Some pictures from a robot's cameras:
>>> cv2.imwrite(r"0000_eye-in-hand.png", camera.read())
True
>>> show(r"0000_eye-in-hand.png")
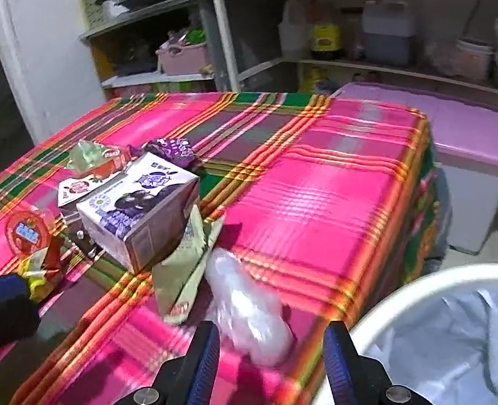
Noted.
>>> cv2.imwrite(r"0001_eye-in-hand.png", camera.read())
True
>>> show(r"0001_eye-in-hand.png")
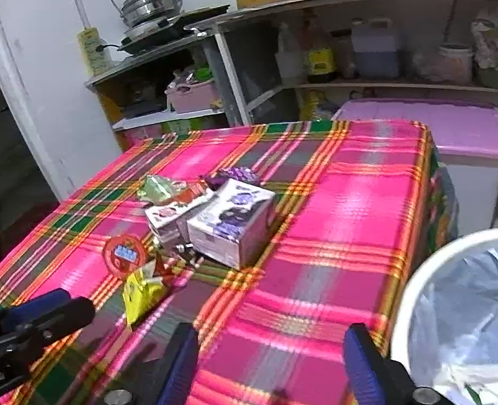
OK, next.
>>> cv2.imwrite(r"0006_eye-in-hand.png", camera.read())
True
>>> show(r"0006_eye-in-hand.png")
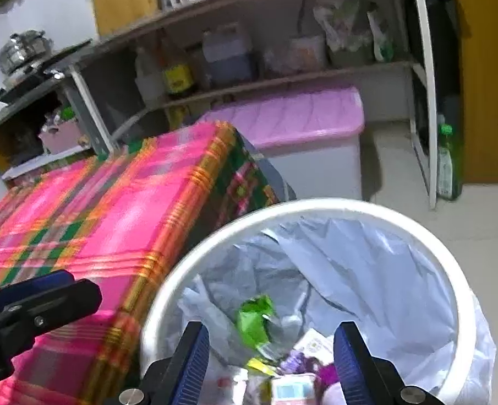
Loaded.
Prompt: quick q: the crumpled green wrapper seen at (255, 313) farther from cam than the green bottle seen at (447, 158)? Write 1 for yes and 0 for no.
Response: 0

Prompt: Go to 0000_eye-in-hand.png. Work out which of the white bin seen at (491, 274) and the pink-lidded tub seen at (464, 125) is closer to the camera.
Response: white bin

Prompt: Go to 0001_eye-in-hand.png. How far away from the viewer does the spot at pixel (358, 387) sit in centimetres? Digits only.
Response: 9.1

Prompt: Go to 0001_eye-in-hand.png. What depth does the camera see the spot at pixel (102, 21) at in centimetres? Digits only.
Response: 136.0

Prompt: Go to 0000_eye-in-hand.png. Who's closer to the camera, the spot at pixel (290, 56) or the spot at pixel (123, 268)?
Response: spot at pixel (123, 268)

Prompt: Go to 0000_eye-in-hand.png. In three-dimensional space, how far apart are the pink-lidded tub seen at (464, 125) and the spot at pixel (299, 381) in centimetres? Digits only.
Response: 81.4

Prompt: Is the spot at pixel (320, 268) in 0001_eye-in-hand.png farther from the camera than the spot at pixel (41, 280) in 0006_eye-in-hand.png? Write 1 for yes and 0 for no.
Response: 1

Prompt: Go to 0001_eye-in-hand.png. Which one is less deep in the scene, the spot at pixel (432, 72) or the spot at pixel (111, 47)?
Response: spot at pixel (432, 72)

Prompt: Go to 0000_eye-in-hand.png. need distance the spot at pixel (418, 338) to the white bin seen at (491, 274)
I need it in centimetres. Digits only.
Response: 7.0

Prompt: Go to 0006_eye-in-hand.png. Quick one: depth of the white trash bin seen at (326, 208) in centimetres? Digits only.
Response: 30.6

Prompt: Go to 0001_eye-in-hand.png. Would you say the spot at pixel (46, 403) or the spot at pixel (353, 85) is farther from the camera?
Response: spot at pixel (353, 85)

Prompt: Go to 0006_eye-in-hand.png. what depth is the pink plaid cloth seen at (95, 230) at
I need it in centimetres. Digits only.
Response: 35.2

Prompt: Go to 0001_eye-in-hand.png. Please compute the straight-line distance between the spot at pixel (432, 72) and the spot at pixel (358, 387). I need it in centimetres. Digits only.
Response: 112.5

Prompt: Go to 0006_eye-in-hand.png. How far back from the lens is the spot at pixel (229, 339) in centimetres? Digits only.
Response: 31.1

